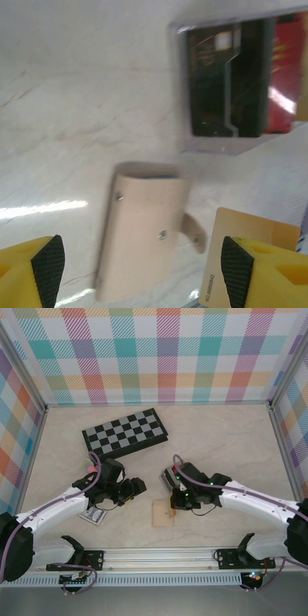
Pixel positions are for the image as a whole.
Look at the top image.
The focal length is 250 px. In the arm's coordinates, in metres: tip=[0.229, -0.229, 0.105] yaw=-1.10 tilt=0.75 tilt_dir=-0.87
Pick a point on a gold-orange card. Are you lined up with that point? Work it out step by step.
Gold-orange card: pixel (239, 226)
Spot straight below the gripper: (46, 181)
Error right in the image: about 0.103 m
Error up in the image: about -0.040 m
Image right, in the arm's axes = (cos(yaw), sin(yaw)) = (cos(-1.10), sin(-1.10)) = (0.454, -0.891)
Image up, in the arm's axes = (-sin(yaw), cos(yaw)) = (0.891, 0.454)
Move = error right * image right + error up * image up = 0.103 * (0.454, -0.891) + (-0.040) * (0.891, 0.454) = (0.011, -0.110) m
New position = tip + move = (0.229, -0.229) + (0.011, -0.110) = (0.240, -0.339) m
Distance to move = sqrt(0.011^2 + (-0.110)^2) = 0.111 m
Lined up (within 0.02 m)? 0.111 >= 0.02, so no
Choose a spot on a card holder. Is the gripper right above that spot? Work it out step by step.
Card holder: pixel (247, 78)
Spot straight below the gripper: (46, 181)
Error right in the image: about 0.131 m
Error up in the image: about 0.060 m
Image right, in the arm's axes = (cos(yaw), sin(yaw)) = (cos(-1.10), sin(-1.10)) = (0.454, -0.891)
Image up, in the arm's axes = (-sin(yaw), cos(yaw)) = (0.891, 0.454)
Move = error right * image right + error up * image up = 0.131 * (0.454, -0.891) + 0.060 * (0.891, 0.454) = (0.113, -0.089) m
New position = tip + move = (0.229, -0.229) + (0.113, -0.089) = (0.342, -0.318) m
Distance to move = sqrt(0.113^2 + (-0.089)^2) = 0.144 m
Lined up (within 0.02 m)? 0.144 >= 0.02, so no
